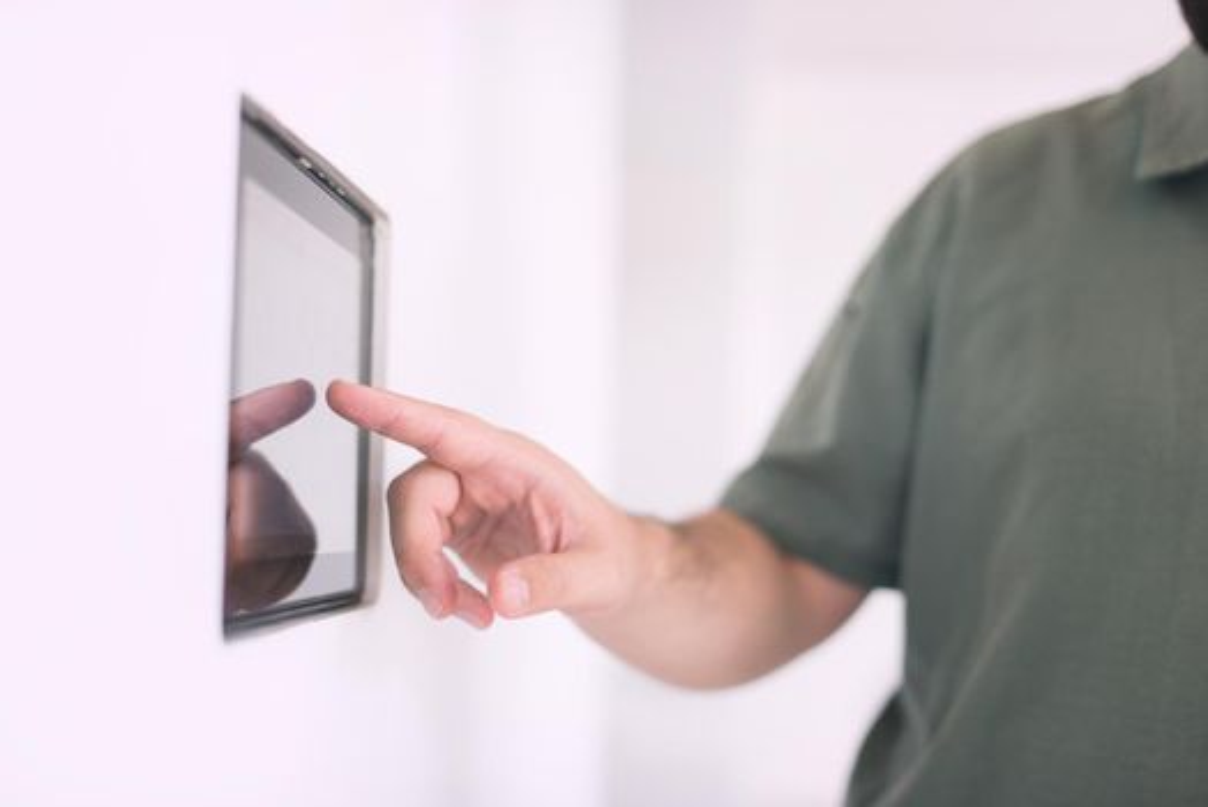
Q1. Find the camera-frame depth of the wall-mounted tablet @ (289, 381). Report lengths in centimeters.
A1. Roughly 97.0 cm.

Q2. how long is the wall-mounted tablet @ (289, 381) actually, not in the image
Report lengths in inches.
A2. I'd put the wall-mounted tablet @ (289, 381) at 9.4 in.

